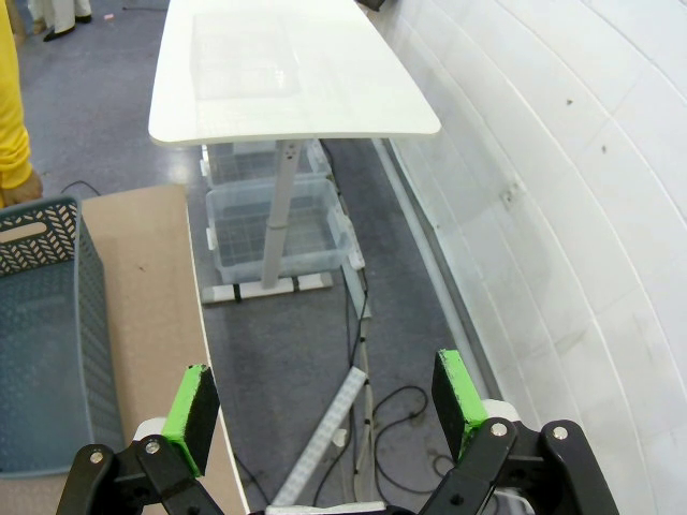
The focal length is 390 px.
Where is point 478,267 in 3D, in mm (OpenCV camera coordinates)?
(522, 6, 1455)

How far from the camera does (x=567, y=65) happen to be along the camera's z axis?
87.9cm

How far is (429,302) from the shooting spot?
1587 millimetres

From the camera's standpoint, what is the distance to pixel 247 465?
1.140 metres

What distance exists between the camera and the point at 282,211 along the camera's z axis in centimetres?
107.1

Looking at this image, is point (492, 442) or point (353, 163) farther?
point (353, 163)

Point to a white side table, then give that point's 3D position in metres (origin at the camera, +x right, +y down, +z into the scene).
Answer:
(291, 70), at (-0.115, -0.431, 0.780)

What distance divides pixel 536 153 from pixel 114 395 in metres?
1.221

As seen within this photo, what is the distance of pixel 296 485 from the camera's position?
1.115 metres

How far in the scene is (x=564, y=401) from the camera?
1076 millimetres

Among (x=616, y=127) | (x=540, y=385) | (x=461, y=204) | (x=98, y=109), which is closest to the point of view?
(x=616, y=127)

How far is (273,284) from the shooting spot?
4.763 ft

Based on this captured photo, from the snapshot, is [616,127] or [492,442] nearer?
[492,442]

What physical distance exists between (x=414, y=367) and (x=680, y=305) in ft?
3.171

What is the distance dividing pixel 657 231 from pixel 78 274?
1.103 m

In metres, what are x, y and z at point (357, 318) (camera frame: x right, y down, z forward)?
(0.055, 0.200, 1.494)

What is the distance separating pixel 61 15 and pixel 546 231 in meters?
3.306

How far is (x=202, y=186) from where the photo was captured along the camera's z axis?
1642 millimetres
